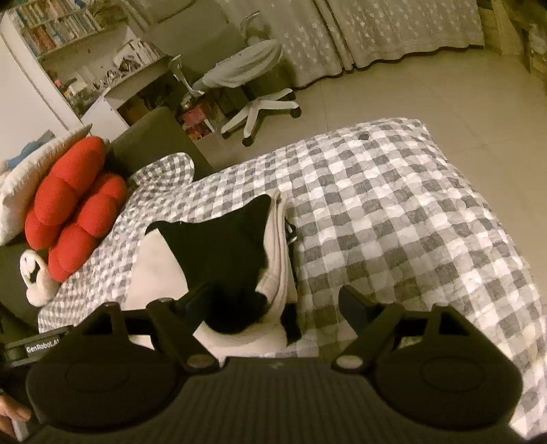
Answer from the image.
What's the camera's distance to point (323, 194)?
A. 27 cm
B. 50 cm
A. 27 cm

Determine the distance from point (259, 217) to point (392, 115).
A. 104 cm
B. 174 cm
A. 104 cm

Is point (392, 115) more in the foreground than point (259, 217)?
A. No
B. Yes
A. No

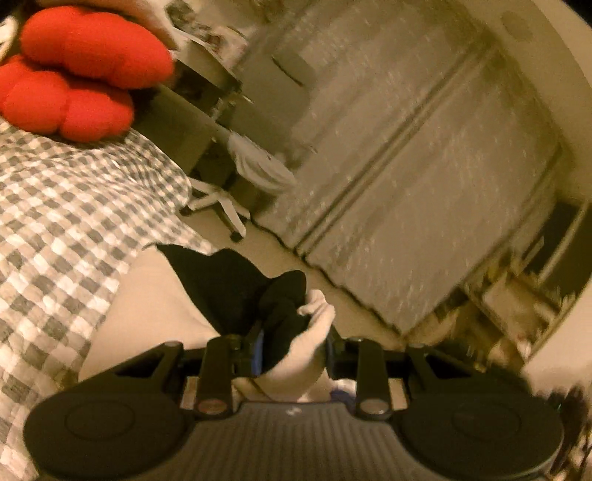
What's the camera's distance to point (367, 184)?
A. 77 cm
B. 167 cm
B. 167 cm

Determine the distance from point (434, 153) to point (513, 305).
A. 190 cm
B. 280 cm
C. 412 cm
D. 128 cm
D. 128 cm

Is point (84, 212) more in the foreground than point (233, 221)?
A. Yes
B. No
A. Yes

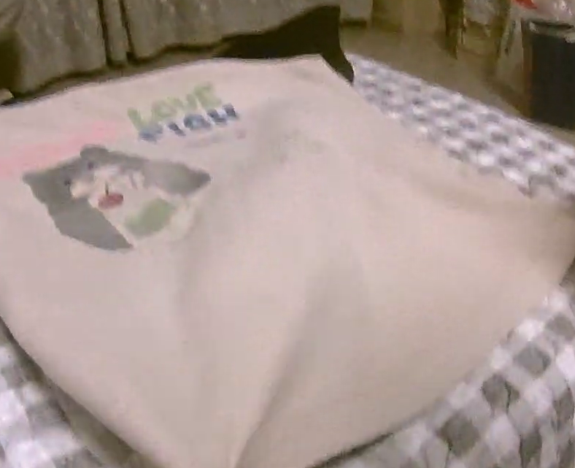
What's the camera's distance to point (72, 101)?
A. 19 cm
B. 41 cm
B. 41 cm

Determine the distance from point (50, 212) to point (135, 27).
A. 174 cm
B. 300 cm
A. 174 cm

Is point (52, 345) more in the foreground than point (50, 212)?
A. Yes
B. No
A. Yes

